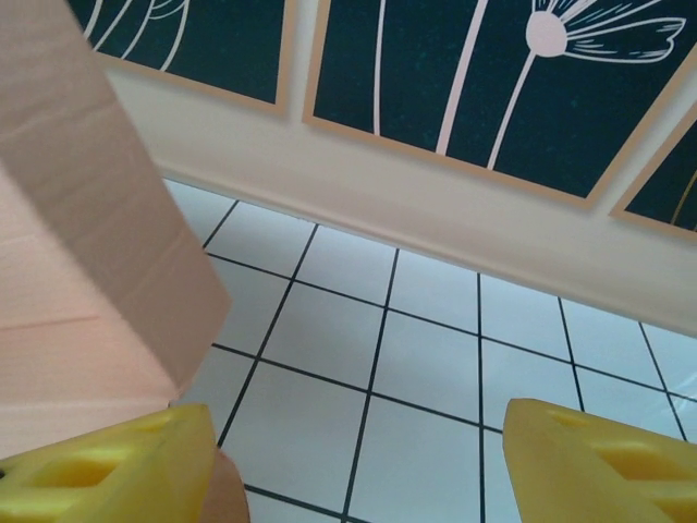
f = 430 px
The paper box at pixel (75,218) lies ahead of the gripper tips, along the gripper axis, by 2.4 cm.
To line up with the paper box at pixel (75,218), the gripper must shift left.
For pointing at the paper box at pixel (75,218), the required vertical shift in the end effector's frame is up.
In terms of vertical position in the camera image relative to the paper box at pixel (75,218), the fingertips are further down.
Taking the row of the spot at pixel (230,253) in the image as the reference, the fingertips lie below it.
